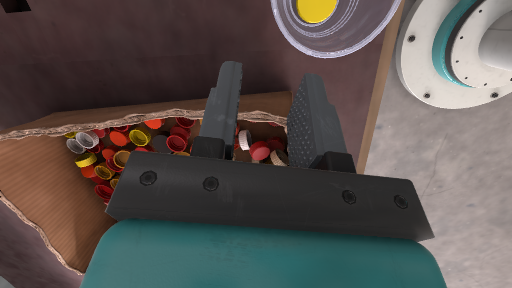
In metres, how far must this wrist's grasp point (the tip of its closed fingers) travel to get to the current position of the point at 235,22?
0.187

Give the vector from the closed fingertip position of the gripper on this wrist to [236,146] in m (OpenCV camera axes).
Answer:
(-0.038, 0.034, 0.218)

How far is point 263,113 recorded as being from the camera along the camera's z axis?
7.97 inches

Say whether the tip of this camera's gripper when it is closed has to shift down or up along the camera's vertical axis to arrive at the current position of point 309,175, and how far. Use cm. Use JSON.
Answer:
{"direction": "down", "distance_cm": 4.0}

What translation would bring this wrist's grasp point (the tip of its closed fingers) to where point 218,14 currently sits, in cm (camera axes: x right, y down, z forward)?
(-5.3, -13.0, 13.6)

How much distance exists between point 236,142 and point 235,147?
2.1cm

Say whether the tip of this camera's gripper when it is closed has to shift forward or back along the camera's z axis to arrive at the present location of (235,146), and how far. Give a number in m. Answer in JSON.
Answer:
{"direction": "forward", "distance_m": 0.219}

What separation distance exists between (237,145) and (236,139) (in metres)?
0.016

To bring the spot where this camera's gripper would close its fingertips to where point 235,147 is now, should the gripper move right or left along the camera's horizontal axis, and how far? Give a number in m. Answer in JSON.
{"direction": "left", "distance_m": 0.040}

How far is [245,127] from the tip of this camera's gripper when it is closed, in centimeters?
20.9

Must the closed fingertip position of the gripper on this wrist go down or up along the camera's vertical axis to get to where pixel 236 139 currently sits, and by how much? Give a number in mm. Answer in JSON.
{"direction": "down", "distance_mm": 23}

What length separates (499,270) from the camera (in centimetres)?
143.5

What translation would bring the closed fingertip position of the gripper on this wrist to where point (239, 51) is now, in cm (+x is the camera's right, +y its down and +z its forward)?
(-2.9, -9.2, 15.6)

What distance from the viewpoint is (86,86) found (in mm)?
332

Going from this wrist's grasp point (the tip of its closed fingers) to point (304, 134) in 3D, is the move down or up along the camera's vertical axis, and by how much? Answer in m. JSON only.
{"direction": "down", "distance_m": 0.025}

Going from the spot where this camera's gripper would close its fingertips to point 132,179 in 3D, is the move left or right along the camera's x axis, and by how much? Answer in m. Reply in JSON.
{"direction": "left", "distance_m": 0.042}

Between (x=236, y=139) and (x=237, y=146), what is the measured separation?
0.017 m

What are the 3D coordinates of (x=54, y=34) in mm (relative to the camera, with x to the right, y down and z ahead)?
(-279, -151, 297)

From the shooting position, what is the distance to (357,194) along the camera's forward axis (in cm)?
6.9

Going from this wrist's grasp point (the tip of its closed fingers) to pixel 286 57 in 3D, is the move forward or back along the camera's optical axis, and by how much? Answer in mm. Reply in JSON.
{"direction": "forward", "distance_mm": 153}
